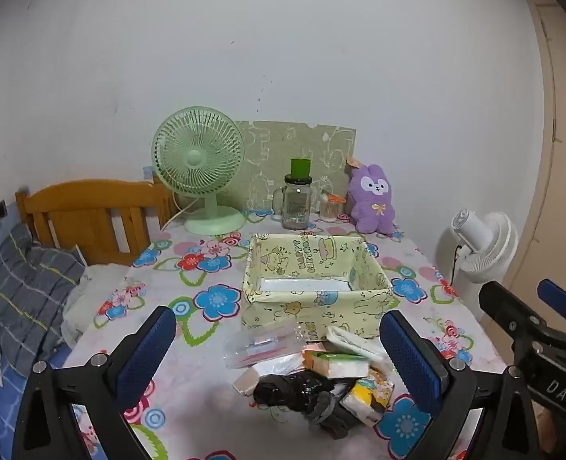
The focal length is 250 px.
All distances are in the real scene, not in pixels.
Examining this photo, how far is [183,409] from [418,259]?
582 millimetres

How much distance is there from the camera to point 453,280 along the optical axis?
748mm

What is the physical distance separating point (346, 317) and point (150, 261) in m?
0.422

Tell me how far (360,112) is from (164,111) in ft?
1.975

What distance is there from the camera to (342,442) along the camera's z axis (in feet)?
0.611

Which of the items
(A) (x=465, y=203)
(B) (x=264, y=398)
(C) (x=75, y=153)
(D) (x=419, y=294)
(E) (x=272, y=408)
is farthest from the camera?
(A) (x=465, y=203)

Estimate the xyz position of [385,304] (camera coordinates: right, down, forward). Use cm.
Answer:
(13.7, 9.9, 29.6)

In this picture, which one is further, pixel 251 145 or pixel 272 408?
pixel 251 145

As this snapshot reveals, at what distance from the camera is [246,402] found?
0.233 meters

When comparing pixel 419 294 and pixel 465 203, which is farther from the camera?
pixel 465 203

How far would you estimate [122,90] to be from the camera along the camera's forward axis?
58.1cm

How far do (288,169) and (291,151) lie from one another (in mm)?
59

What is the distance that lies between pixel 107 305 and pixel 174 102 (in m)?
0.599

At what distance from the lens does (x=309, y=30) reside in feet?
1.798

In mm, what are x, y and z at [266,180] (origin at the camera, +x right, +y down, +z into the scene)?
(-50, -154, 750)

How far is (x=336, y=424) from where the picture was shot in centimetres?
18.8

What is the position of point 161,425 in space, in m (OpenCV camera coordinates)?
(-0.137, 0.221, 0.184)

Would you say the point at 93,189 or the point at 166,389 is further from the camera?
the point at 93,189

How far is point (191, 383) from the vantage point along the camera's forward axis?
248 millimetres

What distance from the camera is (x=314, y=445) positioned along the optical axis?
0.185m

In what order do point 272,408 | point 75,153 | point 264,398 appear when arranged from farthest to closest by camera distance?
point 75,153
point 272,408
point 264,398

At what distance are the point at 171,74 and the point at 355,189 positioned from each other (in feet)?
2.181

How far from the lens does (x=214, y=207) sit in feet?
2.138
